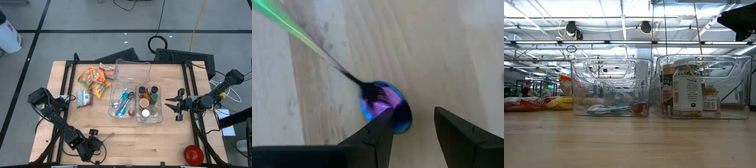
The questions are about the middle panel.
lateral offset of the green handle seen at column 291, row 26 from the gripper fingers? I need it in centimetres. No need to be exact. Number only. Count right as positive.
-10
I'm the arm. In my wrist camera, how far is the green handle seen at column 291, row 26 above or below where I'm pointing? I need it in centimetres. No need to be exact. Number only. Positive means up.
6
